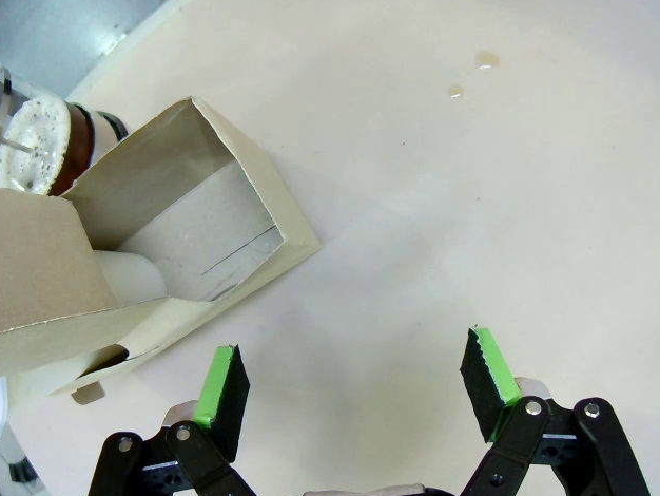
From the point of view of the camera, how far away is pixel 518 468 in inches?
2.56

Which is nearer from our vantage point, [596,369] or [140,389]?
[596,369]

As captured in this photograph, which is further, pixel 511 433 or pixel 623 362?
pixel 623 362

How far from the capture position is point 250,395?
24.3 centimetres

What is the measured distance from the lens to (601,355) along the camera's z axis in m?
0.208

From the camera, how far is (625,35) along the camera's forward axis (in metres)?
0.214

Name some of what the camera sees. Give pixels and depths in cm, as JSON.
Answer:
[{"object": "drink", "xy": [47, 147], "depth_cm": 16.5}, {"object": "white cylinder", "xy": [131, 273], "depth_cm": 21.9}, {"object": "brown carrier", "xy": [174, 194], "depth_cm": 24.9}]

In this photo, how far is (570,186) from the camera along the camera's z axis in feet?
0.718

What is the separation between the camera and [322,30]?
252mm

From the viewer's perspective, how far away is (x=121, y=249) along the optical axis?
0.865 feet

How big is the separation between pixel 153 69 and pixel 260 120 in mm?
119

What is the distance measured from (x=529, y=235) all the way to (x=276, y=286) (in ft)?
0.547

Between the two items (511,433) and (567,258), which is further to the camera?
(567,258)

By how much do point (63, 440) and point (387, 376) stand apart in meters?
0.309

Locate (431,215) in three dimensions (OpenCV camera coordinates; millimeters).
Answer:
(63, -20, 233)

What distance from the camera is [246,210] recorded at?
9.89 inches

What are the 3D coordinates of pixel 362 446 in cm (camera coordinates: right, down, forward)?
(2.1, 13.1, 22.9)

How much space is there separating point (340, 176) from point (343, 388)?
5.35 inches
